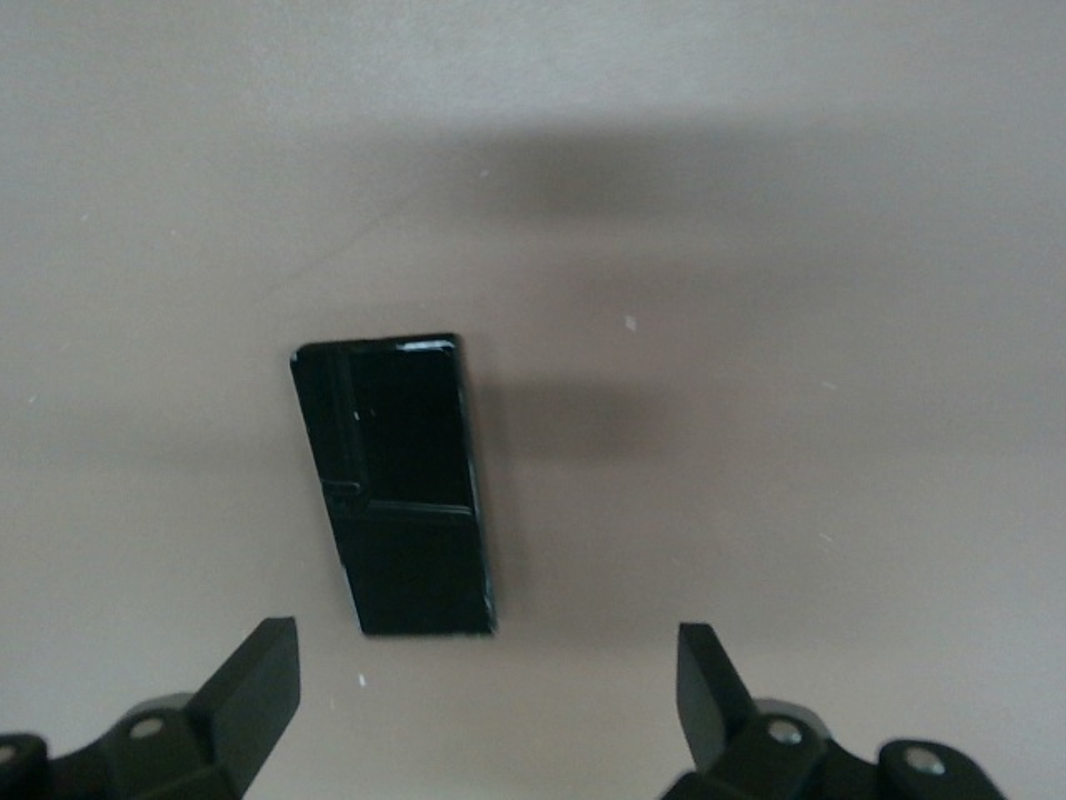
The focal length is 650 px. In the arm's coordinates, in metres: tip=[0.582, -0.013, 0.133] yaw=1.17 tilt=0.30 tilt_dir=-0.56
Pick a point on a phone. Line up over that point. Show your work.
Phone: pixel (398, 482)
Where the gripper would land: (523, 414)
Offset right in the image ≈ -0.058 m
Offset up in the image ≈ -0.030 m
Image right, in the arm's axes = (cos(yaw), sin(yaw)) = (cos(1.17), sin(1.17)) = (0.390, 0.921)
Image up, in the arm's axes = (-sin(yaw), cos(yaw)) = (-0.921, 0.390)
Move = offset right × image right + offset up × image up = -0.058 × (0.390, 0.921) + (-0.030) × (-0.921, 0.390) = (0.005, -0.065) m
Goal = tip + move = (0.582, -0.013) + (0.005, -0.065) = (0.587, -0.078) m
Length of the move = √(0.005² + (-0.065)²) = 0.065 m
Lined up already (within 0.02 m)? 0.065 ≥ 0.02, so no
